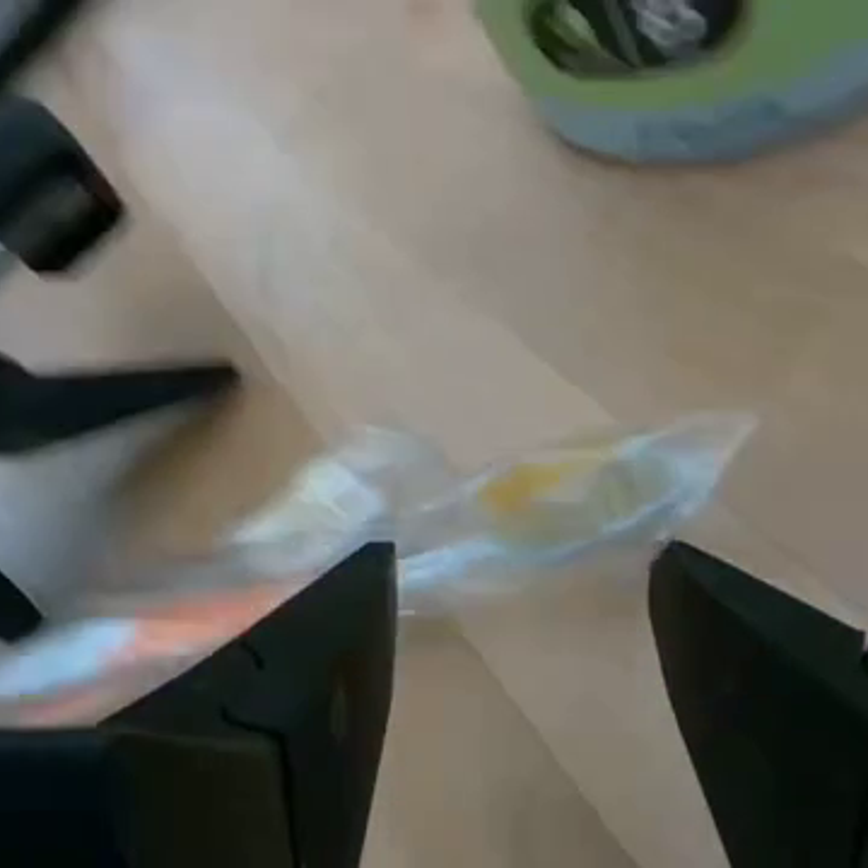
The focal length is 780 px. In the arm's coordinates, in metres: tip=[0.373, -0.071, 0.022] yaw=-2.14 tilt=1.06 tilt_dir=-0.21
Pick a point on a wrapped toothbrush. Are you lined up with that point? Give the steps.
Wrapped toothbrush: at (514, 512)
Spot straight below the gripper: (595, 629)
Offset right in the image: about -0.013 m
Offset up in the image: about 0.025 m
Image right, in the arm's axes = (cos(yaw), sin(yaw)) = (cos(-2.14), sin(-2.14)) = (-0.539, -0.842)
Image up, in the arm's axes = (-sin(yaw), cos(yaw)) = (0.842, -0.539)
Move = offset right * image right + offset up * image up = -0.013 * (-0.539, -0.842) + 0.025 * (0.842, -0.539) = (0.028, -0.003) m
New position = tip + move = (0.373, -0.071) + (0.028, -0.003) = (0.401, -0.074) m
Length of the move = sqrt(0.028^2 + (-0.003)^2) = 0.028 m
Lined up (within 0.02 m)? 0.028 >= 0.02, so no
